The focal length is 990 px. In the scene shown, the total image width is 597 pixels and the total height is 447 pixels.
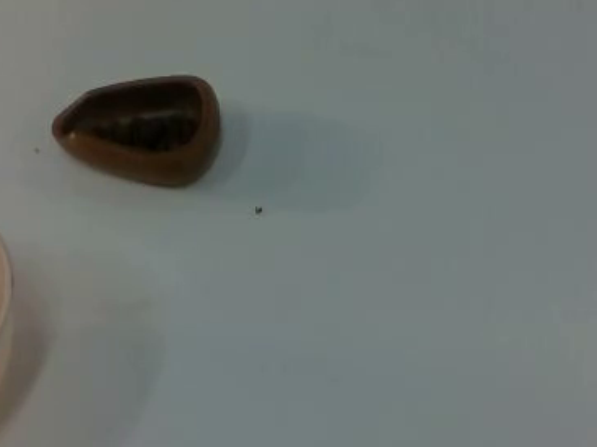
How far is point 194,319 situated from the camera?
0.488 metres

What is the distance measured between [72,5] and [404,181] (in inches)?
11.02

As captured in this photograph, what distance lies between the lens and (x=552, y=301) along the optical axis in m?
0.483

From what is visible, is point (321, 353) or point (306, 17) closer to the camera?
point (321, 353)

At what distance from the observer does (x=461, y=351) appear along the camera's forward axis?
1.526 feet

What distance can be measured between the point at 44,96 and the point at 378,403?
301 millimetres

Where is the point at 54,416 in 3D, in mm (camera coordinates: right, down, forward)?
(-112, 89, 452)

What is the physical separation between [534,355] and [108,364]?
0.201 metres

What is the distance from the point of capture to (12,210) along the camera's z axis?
0.549m

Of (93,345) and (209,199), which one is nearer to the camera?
(93,345)

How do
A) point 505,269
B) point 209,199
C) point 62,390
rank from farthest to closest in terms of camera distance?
point 209,199, point 505,269, point 62,390

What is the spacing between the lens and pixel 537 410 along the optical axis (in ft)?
1.444

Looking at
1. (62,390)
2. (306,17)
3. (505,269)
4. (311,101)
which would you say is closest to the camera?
(62,390)

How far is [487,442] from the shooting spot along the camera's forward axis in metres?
0.430

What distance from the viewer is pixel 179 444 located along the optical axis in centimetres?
43.8

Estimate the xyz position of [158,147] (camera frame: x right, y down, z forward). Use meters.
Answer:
(-0.080, -0.044, 0.568)

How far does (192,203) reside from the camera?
1.790 ft

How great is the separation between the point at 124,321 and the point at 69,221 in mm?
80

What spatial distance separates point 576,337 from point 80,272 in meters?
0.250

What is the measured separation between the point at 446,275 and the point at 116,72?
0.260 m

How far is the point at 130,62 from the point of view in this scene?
0.636 meters

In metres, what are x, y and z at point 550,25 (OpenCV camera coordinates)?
(0.160, -0.126, 0.640)

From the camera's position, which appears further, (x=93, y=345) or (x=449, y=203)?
(x=449, y=203)
